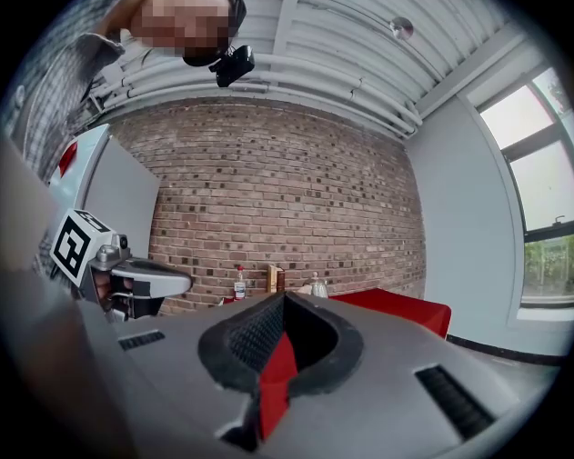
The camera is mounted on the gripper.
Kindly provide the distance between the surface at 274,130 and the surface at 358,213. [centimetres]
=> 100.8 cm
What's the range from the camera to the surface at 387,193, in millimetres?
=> 1197 mm
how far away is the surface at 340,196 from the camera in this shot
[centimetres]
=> 105.9 cm
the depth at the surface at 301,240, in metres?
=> 0.943 m
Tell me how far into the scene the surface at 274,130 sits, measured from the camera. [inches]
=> 40.1 in
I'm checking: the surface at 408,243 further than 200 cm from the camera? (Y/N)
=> N
